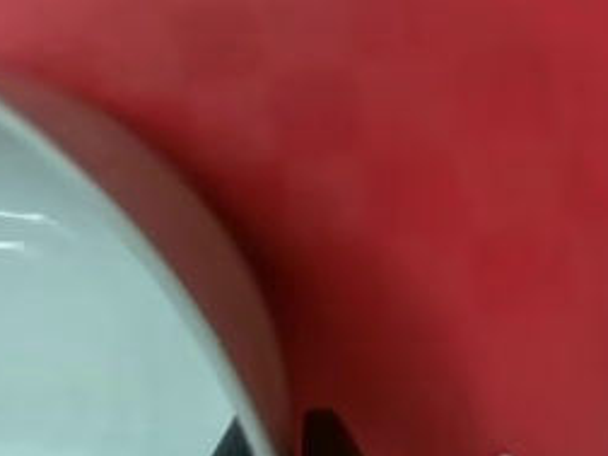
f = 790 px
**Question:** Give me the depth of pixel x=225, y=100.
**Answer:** It's about 11.2 cm away.

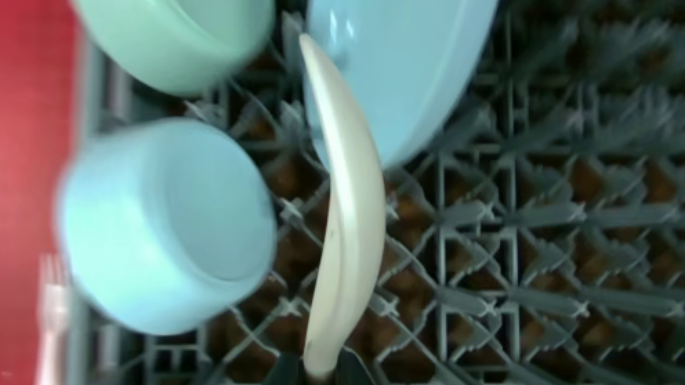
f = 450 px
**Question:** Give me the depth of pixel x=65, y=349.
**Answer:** It's about 21.1 cm away.

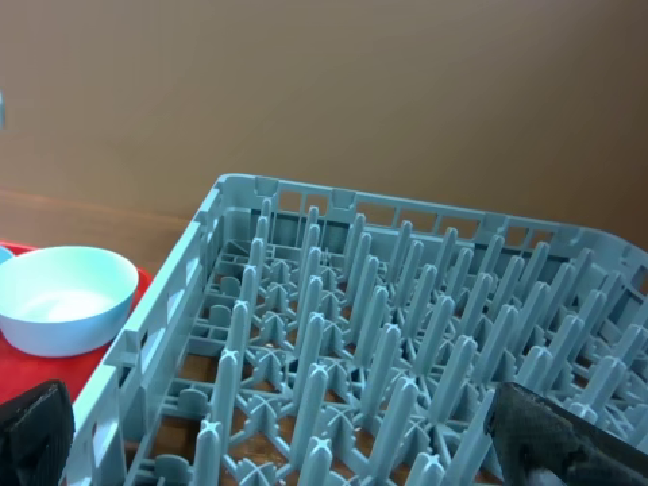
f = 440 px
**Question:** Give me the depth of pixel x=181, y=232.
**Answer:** It's about 57.8 cm away.

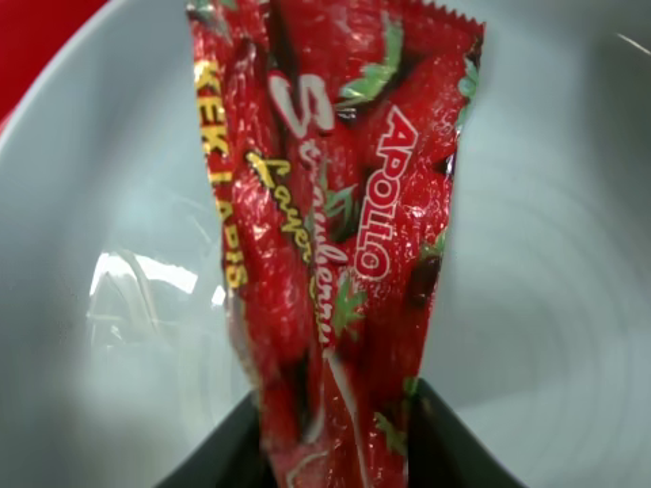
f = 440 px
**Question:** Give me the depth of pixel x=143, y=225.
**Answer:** It's about 8.9 cm away.

